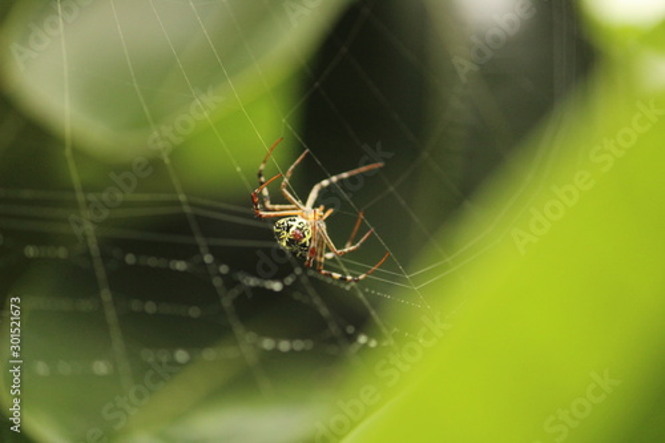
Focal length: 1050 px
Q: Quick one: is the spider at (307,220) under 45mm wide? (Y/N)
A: Y
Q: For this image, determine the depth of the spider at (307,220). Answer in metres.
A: ~0.198m
